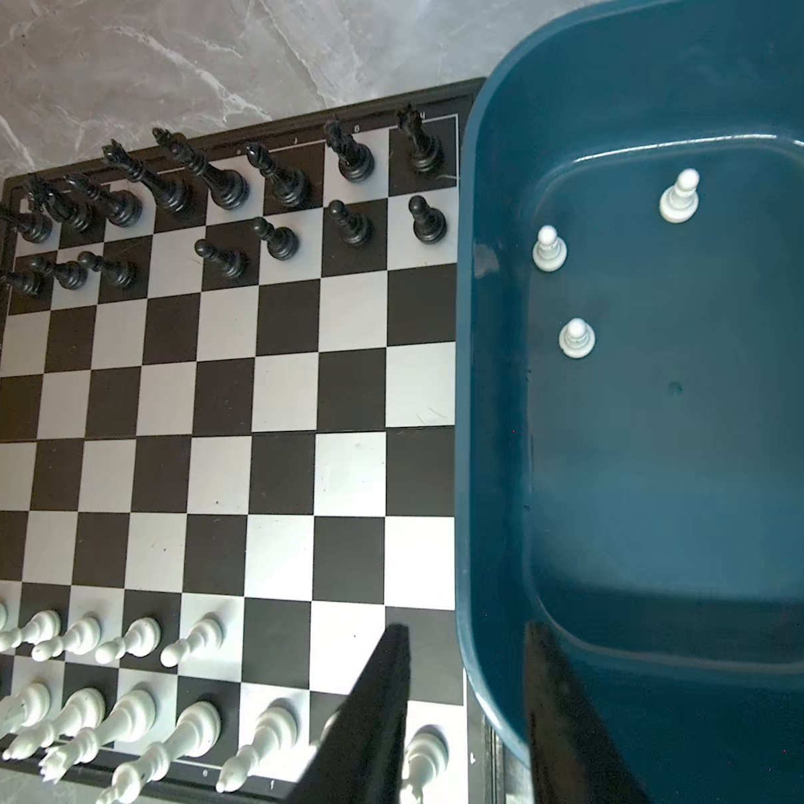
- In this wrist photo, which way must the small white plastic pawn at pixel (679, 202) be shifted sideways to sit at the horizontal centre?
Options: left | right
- left
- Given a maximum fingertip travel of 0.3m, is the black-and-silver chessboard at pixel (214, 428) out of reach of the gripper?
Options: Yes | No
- No
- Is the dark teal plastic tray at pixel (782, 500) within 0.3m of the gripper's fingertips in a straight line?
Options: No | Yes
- Yes
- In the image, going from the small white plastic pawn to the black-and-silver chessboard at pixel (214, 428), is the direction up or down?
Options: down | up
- down
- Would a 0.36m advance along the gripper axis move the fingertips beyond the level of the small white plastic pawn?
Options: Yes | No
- Yes
